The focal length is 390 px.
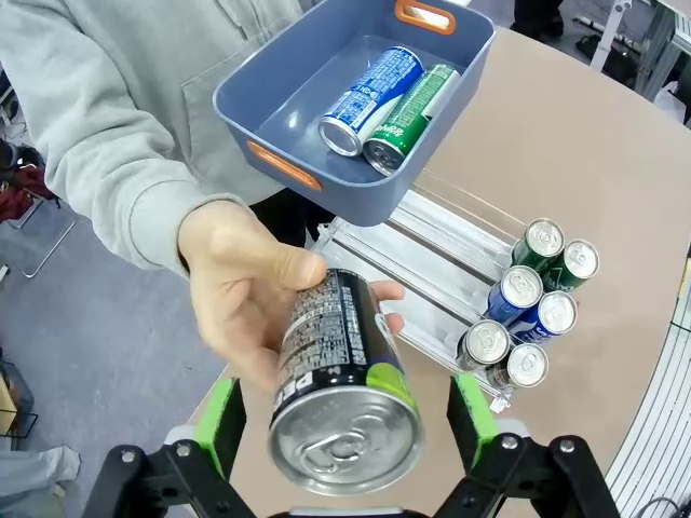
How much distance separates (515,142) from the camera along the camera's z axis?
0.651 meters

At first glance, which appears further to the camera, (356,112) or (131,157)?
(356,112)

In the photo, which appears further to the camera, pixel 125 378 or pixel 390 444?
pixel 125 378

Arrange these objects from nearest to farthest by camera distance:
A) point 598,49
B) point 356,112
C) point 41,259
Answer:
point 356,112, point 598,49, point 41,259

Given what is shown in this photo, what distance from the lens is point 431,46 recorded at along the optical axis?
0.426 m

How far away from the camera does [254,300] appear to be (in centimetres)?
24.0

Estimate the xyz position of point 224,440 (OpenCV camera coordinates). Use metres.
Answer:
(-0.038, 0.055, 0.107)

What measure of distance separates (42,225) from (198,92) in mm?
2284

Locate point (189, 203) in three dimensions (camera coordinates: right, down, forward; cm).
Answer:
(-11.0, -4.1, 25.3)

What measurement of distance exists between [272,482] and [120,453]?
0.513 metres

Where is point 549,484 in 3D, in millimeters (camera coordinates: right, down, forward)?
(56, 62, 85)

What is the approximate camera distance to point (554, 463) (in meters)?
0.086

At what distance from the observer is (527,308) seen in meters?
0.418

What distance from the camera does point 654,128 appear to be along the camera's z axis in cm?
63.2

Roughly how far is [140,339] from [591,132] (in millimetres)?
1798

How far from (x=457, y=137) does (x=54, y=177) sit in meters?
0.633

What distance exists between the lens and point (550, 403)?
0.496 metres

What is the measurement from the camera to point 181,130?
1.546 ft

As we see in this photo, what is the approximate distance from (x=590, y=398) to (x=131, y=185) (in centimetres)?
64.5

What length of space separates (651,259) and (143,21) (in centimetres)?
84.2

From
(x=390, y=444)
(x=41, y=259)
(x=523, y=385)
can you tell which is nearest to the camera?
(x=390, y=444)

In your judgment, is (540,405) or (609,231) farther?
(609,231)

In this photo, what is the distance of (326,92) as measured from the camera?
16.50 inches
